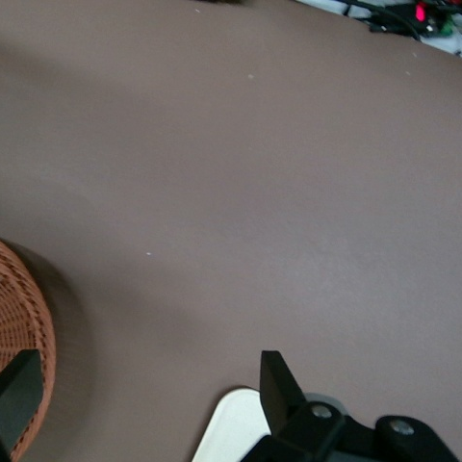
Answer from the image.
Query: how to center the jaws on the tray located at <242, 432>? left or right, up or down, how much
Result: 7.9 cm right and 19.8 cm down
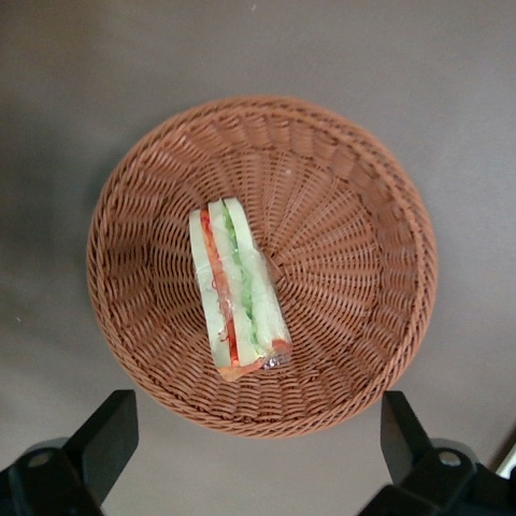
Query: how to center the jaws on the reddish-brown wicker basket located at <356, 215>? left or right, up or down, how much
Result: 6.9 cm right and 6.0 cm up
